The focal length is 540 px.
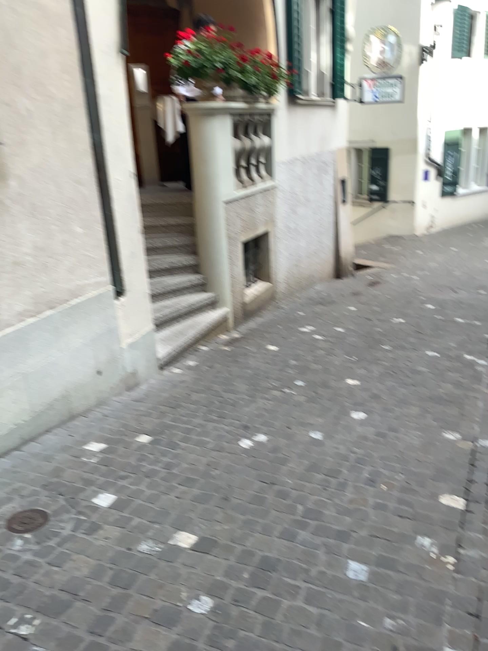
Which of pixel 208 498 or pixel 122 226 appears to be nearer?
pixel 208 498

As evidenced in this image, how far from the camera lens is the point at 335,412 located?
3.74 meters

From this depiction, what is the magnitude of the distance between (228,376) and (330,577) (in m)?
2.33

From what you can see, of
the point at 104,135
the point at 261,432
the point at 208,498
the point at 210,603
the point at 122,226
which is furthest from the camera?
the point at 122,226

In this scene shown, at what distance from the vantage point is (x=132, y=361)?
14.5ft

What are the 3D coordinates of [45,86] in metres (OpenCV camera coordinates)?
(-1.17, -1.38, 3.20)

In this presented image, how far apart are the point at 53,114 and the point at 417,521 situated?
3.04m

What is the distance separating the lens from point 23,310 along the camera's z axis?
320cm

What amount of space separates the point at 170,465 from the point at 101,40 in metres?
2.80

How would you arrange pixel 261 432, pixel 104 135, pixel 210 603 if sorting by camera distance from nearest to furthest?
pixel 210 603 < pixel 261 432 < pixel 104 135

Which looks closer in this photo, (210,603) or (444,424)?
(210,603)

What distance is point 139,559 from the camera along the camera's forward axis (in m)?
2.22

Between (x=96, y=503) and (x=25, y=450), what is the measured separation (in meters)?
0.76

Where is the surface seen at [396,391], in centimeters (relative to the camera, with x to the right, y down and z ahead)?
(118, 56, 413)

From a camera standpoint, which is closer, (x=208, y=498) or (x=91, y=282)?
(x=208, y=498)

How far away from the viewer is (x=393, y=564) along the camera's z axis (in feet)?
7.39

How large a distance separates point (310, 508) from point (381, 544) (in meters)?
0.38

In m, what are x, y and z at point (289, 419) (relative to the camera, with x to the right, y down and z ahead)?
(0.31, 0.67, 3.60)

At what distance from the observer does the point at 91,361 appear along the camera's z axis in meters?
3.84

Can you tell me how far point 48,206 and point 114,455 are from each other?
1.55m

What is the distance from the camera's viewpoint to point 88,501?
2.61m

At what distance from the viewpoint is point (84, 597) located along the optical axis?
2.01m

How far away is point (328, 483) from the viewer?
285cm
